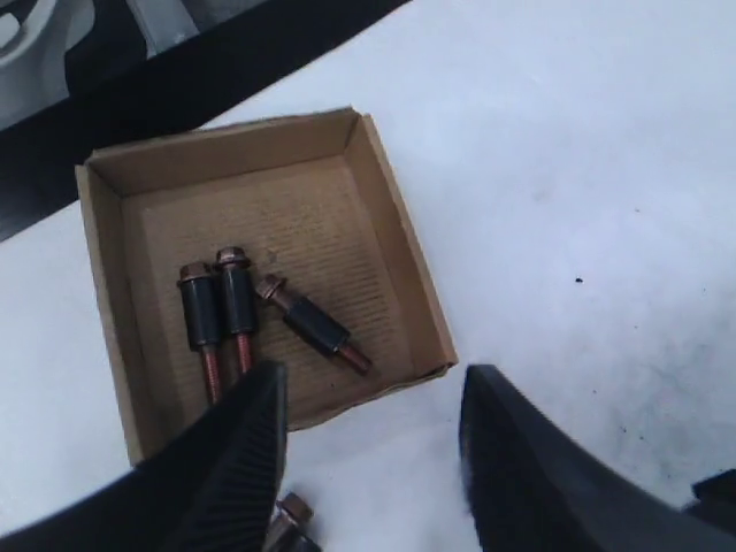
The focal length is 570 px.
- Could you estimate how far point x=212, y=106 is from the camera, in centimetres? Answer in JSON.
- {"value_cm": 36.1}
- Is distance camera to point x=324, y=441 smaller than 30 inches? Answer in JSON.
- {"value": true}
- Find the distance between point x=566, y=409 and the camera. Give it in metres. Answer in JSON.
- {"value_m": 0.321}
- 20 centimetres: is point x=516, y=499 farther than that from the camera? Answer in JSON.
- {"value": false}
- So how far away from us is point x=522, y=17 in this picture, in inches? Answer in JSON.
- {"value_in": 16.6}
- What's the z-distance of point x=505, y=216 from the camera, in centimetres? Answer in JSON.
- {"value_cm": 36.0}
